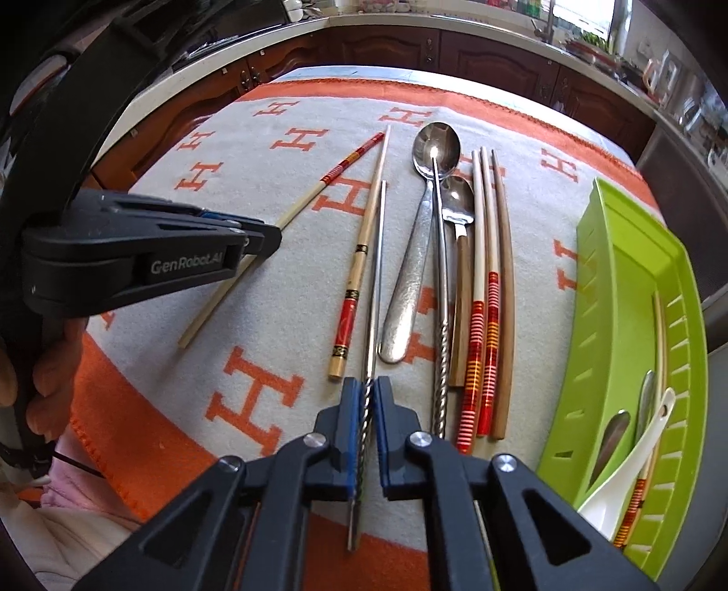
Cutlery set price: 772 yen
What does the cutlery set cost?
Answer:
The cutlery set costs 772 yen.
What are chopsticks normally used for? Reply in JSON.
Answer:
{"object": "chopsticks", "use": "picking up and eating food"}
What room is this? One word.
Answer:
Kitchen
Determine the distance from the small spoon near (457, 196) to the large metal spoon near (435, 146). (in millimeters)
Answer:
Around 54 millimeters
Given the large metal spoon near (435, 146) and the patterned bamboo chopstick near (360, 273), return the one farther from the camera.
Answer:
The large metal spoon
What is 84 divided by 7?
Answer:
It is 12
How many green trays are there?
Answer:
There is one green tray.
